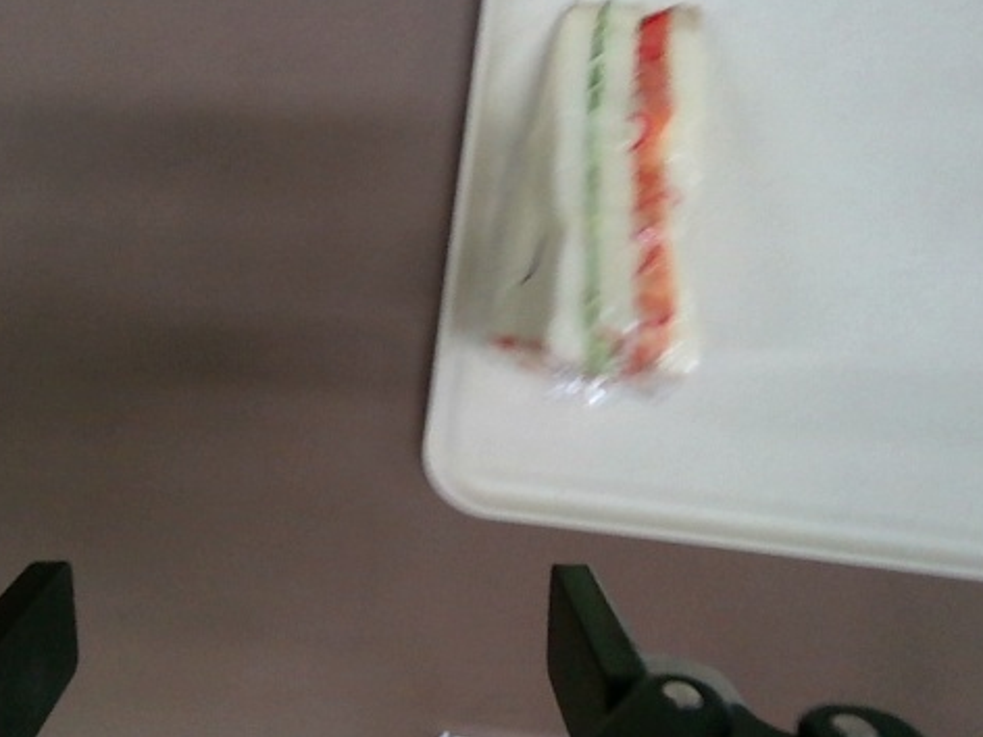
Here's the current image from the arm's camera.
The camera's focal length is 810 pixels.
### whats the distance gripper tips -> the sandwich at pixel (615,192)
6.8 inches

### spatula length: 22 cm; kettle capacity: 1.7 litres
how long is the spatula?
22 cm

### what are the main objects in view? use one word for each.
sandwich, tray, gripper

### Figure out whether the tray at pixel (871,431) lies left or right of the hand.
Right

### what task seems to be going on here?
it looks like a gripper is moving a wrapped sandwich onto or off a tray.

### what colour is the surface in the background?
it's a dull brown.

